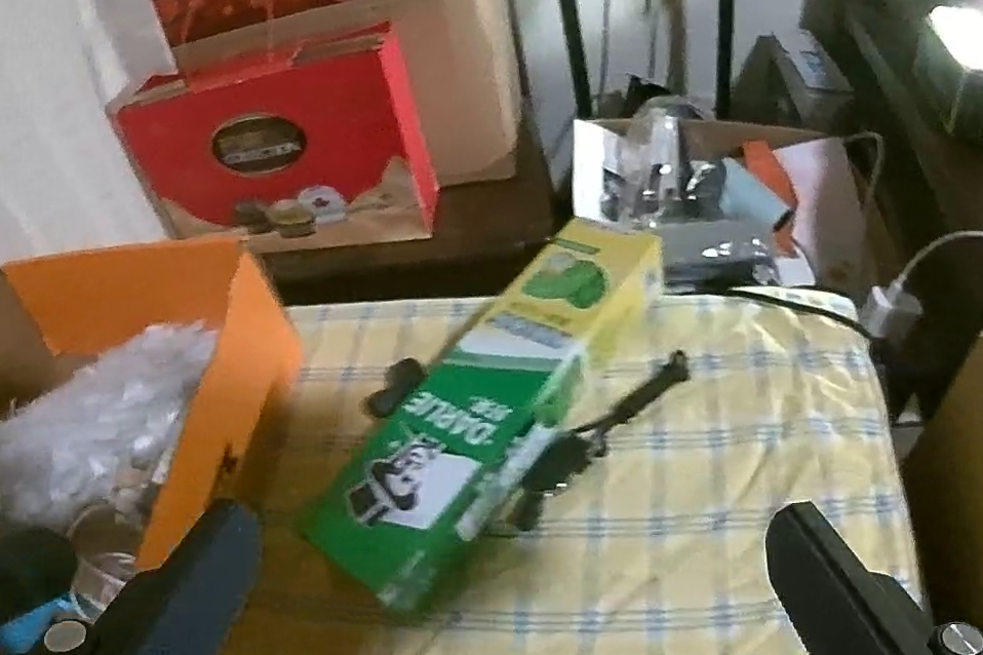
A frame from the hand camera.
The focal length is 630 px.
How wide does the green toothpaste box located at <453, 454> measure? Round it. Say it as you would aloud. seven centimetres
how far away is the green toothpaste box located at <453, 454> from the camera in this shot
Round it. Say it as you would aloud. twenty-six centimetres
What's the range from the camera to the brown cardboard box located at <453, 23>? Round it. Say it as you would aloud. sixty-two centimetres
Based on this photo, what's the distance between the green toothpaste box located at <453, 454> and the brown cardboard box located at <453, 23>? Round it. Say it as you would aloud. fifty-two centimetres
